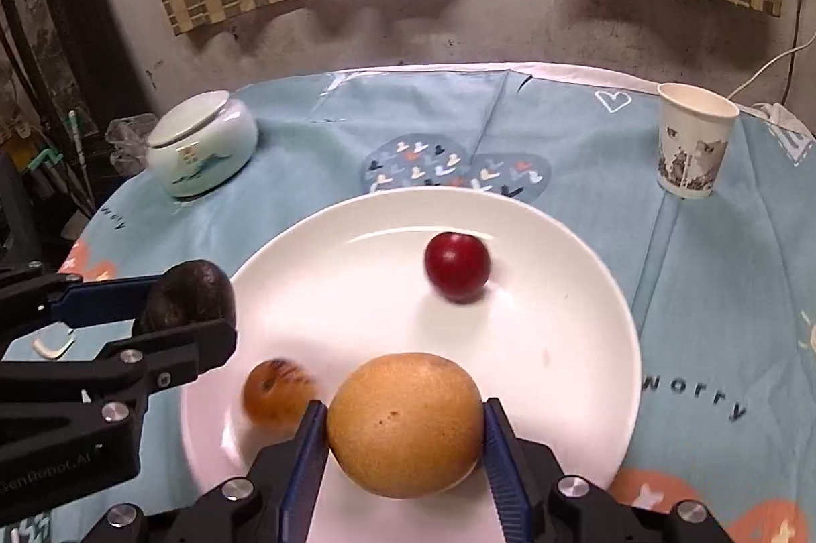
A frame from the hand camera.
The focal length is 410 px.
Side to side, the width of the round tan pear at (406, 425) is about 42 mm.
Along the camera's viewing axis, the small brownish fruit at (277, 391) is 196 mm out.
The scene depth at the plate at (581, 338) is 212 mm.
The z-distance from the camera to the round tan pear at (406, 425) is 98 mm.
